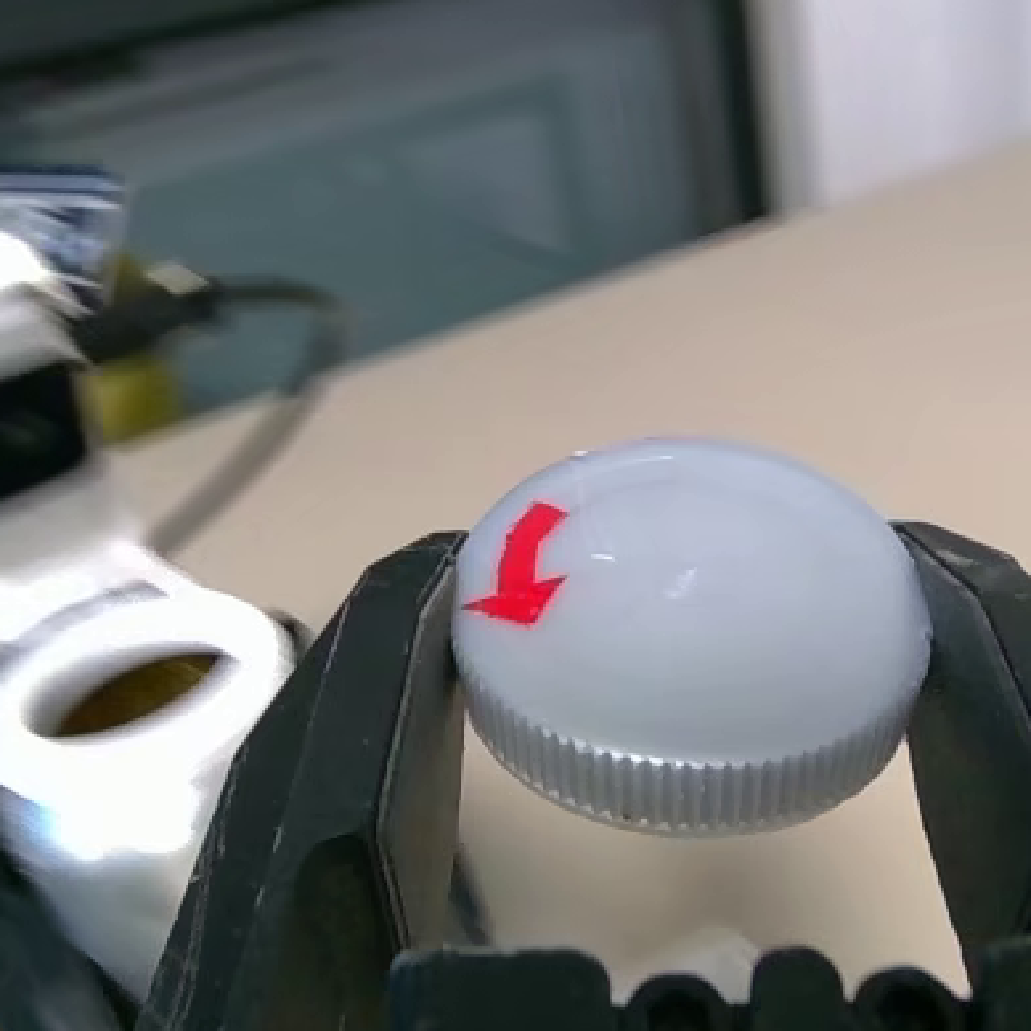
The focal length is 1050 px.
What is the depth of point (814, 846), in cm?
34.4
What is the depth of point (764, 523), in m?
0.119
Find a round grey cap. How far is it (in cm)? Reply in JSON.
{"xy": [693, 624], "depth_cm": 10.9}
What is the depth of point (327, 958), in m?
0.078
